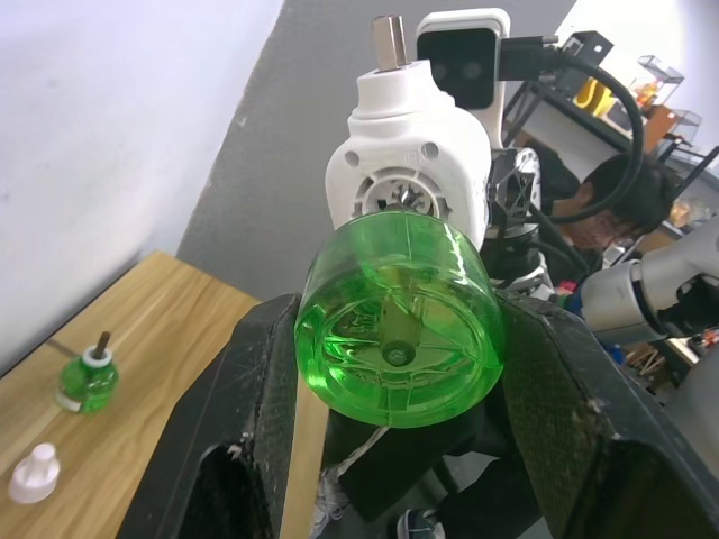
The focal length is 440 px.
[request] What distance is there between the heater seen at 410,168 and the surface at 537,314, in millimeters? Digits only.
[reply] 83
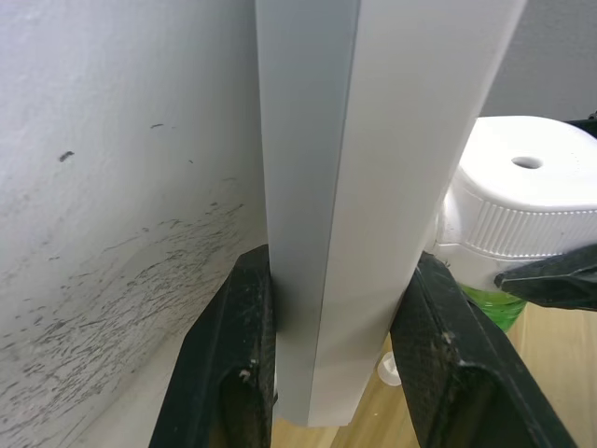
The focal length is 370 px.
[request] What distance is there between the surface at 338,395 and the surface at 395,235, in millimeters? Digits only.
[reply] 65
